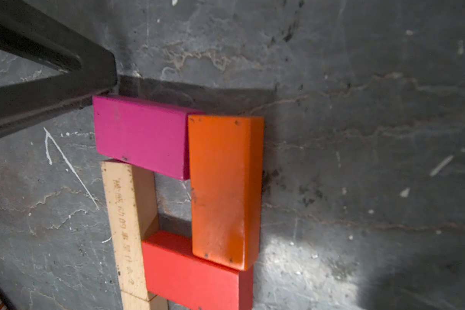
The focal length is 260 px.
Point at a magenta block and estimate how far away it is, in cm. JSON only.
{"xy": [141, 137], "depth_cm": 11.9}
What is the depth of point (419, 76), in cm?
8.0
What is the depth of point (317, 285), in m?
0.11
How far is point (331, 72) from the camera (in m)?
0.09
